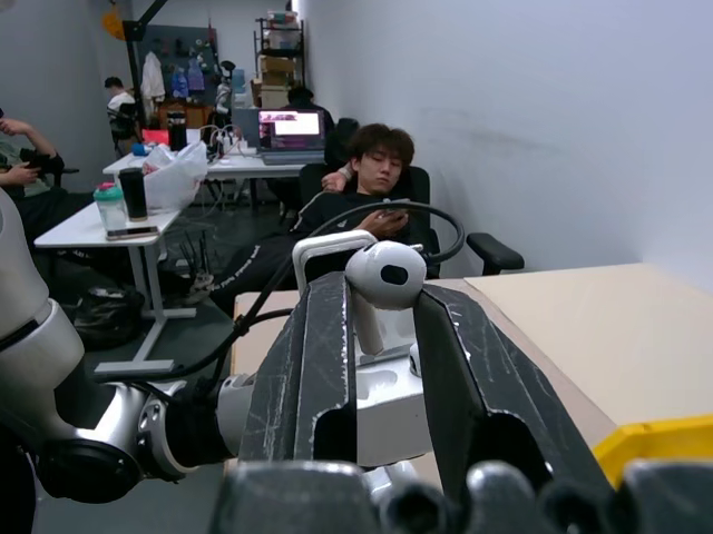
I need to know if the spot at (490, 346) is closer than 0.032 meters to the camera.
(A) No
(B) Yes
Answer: A
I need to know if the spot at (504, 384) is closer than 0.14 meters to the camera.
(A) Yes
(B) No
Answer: A
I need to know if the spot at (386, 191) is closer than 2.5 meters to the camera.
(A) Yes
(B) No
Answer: A
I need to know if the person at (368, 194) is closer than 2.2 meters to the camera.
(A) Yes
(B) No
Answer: A
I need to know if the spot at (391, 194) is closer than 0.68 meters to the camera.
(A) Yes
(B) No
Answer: B
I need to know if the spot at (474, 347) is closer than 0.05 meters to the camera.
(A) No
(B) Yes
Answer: A
